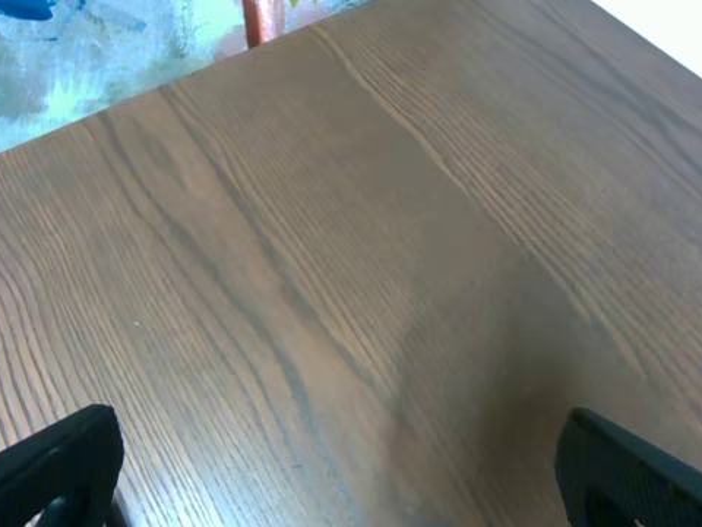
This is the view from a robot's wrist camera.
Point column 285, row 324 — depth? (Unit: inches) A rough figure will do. 16
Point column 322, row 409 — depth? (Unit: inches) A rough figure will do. 14
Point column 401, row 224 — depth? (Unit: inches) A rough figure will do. 18
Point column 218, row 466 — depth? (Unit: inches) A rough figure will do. 13
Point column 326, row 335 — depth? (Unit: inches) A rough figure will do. 15
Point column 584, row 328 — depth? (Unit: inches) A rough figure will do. 16
